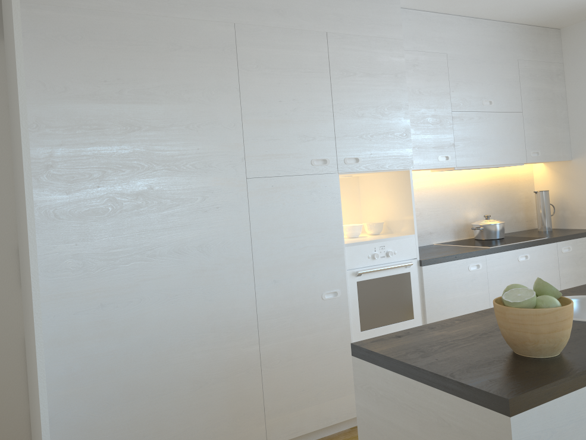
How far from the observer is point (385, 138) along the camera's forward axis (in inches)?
131

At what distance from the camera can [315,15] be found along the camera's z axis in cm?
306

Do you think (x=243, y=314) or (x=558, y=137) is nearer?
(x=243, y=314)

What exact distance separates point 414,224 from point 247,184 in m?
1.23

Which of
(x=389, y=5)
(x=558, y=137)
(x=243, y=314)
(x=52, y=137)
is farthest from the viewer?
(x=558, y=137)

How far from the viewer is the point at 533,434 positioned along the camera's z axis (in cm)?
124

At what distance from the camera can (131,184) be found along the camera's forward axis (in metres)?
2.55

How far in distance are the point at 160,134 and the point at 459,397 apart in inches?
74.4

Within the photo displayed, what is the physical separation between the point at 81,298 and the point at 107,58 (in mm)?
1144

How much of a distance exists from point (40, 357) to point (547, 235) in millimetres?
3957

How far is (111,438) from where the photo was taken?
8.28ft

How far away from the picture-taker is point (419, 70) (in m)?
3.73

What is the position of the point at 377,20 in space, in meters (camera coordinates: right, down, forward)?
(0.54, -1.27, 3.29)

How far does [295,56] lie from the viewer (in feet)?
9.84

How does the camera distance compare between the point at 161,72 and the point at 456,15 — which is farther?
the point at 456,15

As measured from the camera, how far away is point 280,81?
2953 millimetres

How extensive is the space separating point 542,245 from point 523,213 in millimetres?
854

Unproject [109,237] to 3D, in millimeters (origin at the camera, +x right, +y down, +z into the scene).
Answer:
(-871, 81, 2506)

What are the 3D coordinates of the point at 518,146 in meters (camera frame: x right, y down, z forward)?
(1.82, -0.60, 4.24)

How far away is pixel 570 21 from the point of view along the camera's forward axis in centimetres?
431

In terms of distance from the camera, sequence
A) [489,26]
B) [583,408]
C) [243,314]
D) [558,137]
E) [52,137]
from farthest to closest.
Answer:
[558,137], [489,26], [243,314], [52,137], [583,408]

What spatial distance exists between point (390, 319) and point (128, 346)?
1.61m
